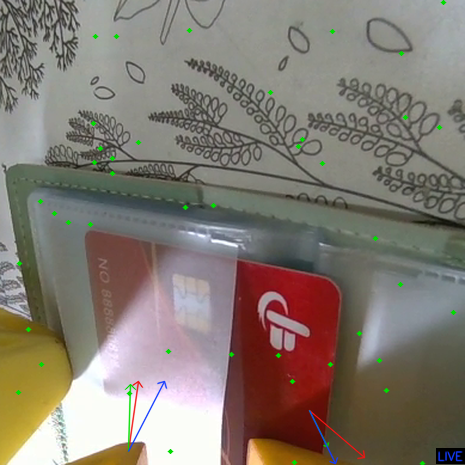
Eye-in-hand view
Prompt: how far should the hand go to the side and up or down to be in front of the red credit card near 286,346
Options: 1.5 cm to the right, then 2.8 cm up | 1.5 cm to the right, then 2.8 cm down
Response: 1.5 cm to the right, then 2.8 cm up

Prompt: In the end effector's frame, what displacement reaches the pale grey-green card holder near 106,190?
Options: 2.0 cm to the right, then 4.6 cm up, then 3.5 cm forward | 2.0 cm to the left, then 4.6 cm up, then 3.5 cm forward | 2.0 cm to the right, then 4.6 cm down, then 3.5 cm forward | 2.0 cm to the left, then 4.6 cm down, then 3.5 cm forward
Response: 2.0 cm to the left, then 4.6 cm up, then 3.5 cm forward

